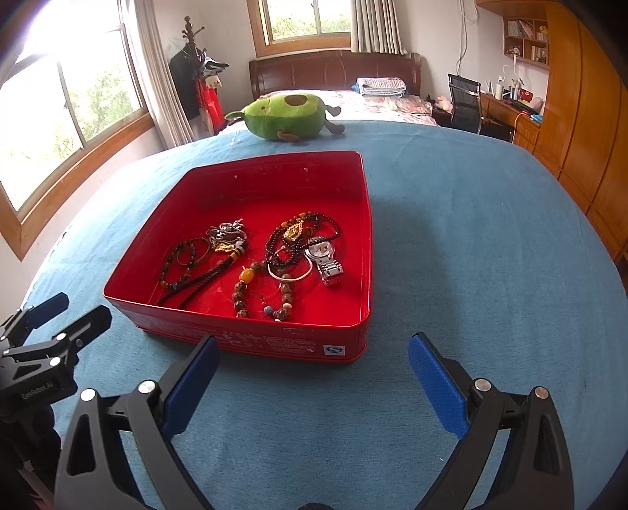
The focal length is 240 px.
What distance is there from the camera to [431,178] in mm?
334

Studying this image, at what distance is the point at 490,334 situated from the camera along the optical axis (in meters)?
0.174

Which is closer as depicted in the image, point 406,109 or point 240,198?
point 240,198

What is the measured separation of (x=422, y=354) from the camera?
0.305 feet

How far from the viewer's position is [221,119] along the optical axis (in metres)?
1.891

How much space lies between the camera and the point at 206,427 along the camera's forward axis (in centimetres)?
15.4

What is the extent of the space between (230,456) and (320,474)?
71mm

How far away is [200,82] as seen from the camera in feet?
5.155

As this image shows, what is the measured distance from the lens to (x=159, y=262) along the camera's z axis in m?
0.261

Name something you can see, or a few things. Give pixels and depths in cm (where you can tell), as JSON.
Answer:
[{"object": "amber bead", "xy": [247, 274], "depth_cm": 23.9}, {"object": "green avocado plush toy", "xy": [289, 116], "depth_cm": 42.4}, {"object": "silver bangle", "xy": [291, 275]}, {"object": "gold pendant", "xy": [294, 232], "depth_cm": 27.0}, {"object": "silver wristwatch", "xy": [325, 257], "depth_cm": 24.5}]

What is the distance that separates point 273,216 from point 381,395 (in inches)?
9.65

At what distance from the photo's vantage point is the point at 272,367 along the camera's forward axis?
18.6 cm

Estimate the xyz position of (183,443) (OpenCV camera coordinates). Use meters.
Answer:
(-0.111, 0.151, 0.143)

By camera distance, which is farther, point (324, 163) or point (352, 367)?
point (324, 163)

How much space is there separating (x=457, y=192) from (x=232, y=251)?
329mm

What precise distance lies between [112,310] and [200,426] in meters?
0.209

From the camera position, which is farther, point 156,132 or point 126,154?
point 156,132

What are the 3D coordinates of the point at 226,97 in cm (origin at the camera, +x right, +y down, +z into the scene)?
(-100.0, -195.8, 213.3)
